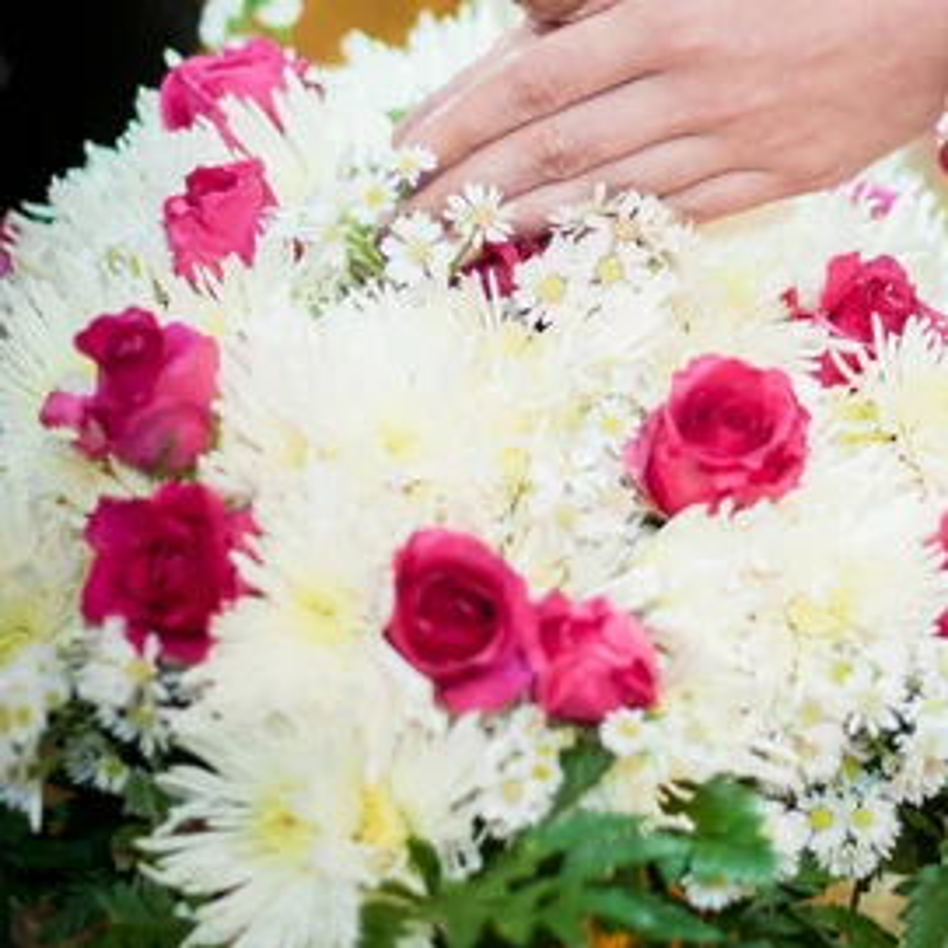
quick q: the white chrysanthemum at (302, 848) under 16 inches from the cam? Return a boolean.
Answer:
False
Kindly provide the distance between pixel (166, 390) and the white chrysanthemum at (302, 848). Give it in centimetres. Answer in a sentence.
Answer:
The distance of pixel (166, 390) from the white chrysanthemum at (302, 848) is about 9.1 centimetres.
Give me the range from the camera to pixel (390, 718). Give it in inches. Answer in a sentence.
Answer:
Looking through the camera, pixel (390, 718) is about 23.8 inches away.
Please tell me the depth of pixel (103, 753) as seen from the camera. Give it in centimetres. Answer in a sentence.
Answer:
The depth of pixel (103, 753) is 62.8 centimetres.
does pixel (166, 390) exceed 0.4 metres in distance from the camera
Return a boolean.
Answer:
True
